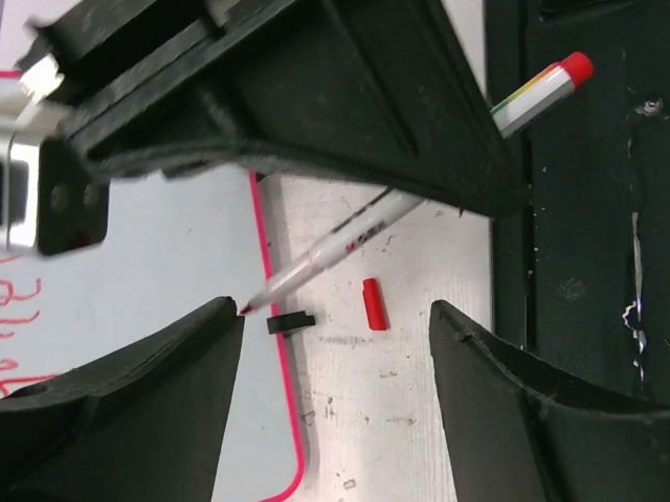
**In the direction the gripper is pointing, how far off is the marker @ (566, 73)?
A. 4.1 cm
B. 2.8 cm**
A.

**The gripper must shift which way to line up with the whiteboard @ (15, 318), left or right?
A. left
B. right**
A.

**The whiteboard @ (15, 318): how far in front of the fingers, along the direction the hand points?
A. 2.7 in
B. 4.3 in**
A.

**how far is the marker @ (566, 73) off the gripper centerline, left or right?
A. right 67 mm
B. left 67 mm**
A.

